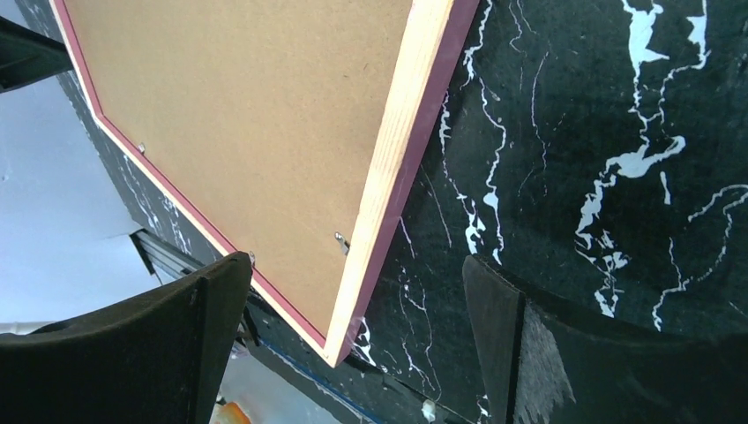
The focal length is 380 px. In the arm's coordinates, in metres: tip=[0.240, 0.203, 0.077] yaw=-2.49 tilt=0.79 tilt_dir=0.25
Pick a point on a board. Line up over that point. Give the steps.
Board: pixel (265, 102)
Where the gripper would land: (443, 198)
Gap right in the picture ~ -0.130 m
Gap up in the picture ~ 0.022 m
Picture right, in the arm's axes = (cos(yaw), sin(yaw)) = (cos(-2.49), sin(-2.49)) = (-0.795, -0.606)
Picture up, in the arm's axes = (-sin(yaw), cos(yaw)) = (0.606, -0.795)
Move = gap right * picture right + gap up * picture up = -0.130 * (-0.795, -0.606) + 0.022 * (0.606, -0.795) = (0.117, 0.061) m
Goal = tip + move = (0.240, 0.203) + (0.117, 0.061) = (0.357, 0.264) m
Distance to move = sqrt(0.117**2 + 0.061**2) = 0.132 m
Lined up before moving (within 0.02 m)? 0.132 >= 0.02, so no
